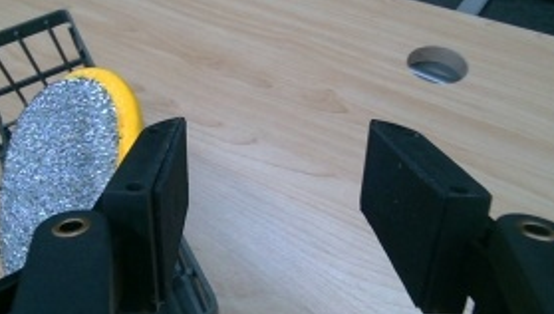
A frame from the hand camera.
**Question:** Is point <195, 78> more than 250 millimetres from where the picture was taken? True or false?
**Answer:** True.

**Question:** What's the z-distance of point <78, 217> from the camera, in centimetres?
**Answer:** It's 6.9 centimetres away.

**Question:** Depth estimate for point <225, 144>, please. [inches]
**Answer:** 13.0 inches or so.

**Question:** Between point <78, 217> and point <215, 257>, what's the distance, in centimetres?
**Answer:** Estimated: 21.0 centimetres.

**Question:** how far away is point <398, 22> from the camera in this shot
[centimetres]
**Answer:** Maybe 41.8 centimetres.

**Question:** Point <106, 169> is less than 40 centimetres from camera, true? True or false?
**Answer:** True.

